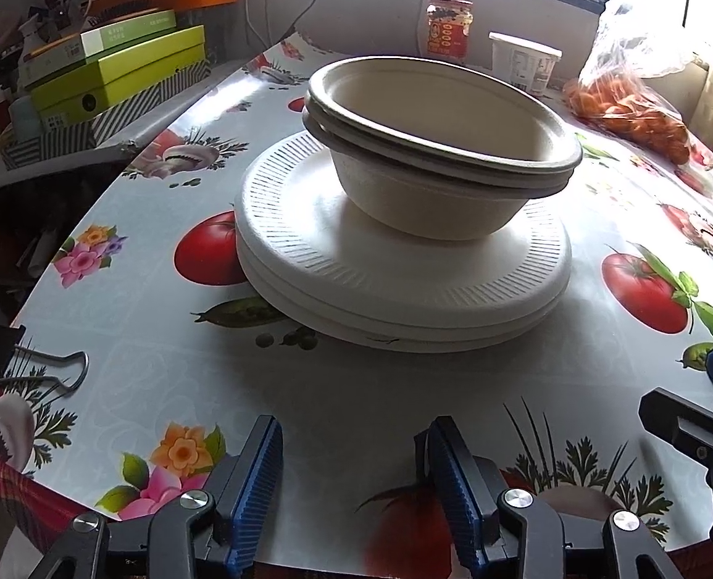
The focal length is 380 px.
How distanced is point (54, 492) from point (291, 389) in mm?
110

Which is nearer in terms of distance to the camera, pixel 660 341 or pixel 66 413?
pixel 66 413

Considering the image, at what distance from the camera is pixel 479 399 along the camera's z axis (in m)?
0.14

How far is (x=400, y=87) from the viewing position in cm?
20.1

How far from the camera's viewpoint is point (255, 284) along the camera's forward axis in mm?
158

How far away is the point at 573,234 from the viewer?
217 mm

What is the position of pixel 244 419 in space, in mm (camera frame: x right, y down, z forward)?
(-41, 47, 128)

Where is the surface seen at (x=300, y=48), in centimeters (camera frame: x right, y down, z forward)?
(-9.7, -43.2, 57.3)

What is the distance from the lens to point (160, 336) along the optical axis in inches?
6.11

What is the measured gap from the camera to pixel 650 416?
4.48 inches

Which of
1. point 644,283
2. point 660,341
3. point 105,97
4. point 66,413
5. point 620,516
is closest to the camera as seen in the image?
point 620,516

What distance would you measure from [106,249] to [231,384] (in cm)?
14.4

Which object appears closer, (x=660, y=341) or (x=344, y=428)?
(x=344, y=428)

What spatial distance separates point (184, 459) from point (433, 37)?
0.58 m

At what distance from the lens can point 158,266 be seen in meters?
0.19

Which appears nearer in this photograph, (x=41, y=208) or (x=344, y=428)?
(x=344, y=428)

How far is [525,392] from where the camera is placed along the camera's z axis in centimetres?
13.7

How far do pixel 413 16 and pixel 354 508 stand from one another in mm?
803

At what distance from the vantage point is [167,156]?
0.29m

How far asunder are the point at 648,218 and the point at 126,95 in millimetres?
589

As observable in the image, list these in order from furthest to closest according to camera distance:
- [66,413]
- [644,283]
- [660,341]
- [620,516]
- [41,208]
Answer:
1. [41,208]
2. [644,283]
3. [660,341]
4. [66,413]
5. [620,516]

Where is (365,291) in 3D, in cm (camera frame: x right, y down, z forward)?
(0.3, 0.1, 13.8)

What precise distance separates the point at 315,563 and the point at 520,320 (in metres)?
0.12
